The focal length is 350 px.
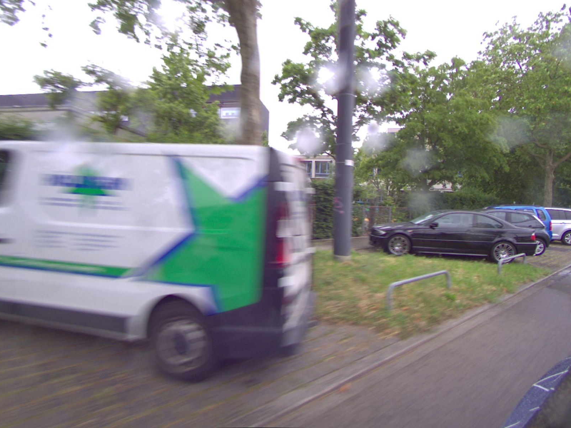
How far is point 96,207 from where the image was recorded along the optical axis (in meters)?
2.95

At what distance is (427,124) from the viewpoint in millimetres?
19924

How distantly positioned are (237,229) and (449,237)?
349 inches

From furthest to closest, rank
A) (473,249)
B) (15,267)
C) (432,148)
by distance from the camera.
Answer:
1. (432,148)
2. (473,249)
3. (15,267)

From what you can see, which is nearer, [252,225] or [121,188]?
[252,225]

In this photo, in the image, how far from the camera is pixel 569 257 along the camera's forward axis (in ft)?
39.4

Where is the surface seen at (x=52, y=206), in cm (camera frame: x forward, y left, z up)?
(304, 209, 7)

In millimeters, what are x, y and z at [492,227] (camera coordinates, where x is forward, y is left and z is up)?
(10177, -5663, -356)

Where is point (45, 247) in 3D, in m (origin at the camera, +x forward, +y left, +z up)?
(3.03, 2.15, -0.29)

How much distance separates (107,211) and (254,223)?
131 centimetres

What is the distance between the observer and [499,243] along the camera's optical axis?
33.1ft

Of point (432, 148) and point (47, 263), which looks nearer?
point (47, 263)

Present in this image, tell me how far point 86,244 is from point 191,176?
111cm

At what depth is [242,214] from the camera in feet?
9.02

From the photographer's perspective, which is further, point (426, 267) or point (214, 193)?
point (426, 267)

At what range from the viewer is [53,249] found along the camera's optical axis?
3024mm

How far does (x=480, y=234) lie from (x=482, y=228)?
22 cm

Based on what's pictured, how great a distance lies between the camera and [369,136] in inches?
794

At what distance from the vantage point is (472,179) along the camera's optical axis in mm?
31428

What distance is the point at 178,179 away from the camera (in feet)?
9.29

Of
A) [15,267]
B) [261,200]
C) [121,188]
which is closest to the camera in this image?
[261,200]

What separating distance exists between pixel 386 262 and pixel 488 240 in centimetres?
374

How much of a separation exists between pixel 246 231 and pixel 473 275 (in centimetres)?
627
